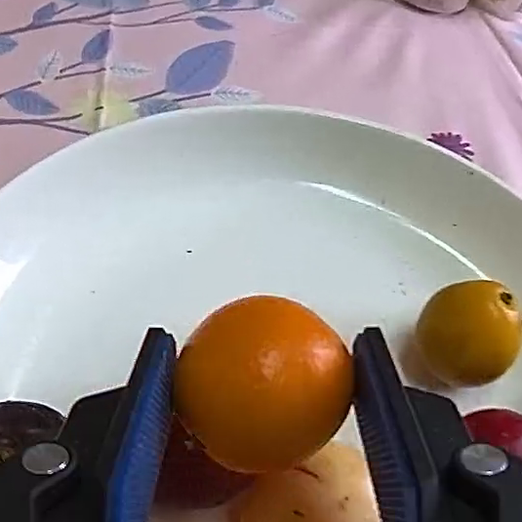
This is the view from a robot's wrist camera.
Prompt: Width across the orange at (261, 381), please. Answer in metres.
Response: 0.03 metres or so.

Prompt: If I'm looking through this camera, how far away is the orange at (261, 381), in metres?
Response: Somewhere near 0.11 metres.

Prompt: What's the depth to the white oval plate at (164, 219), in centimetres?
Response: 22 centimetres, roughly.

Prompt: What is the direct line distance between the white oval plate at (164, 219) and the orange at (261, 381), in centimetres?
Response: They're about 12 centimetres apart.

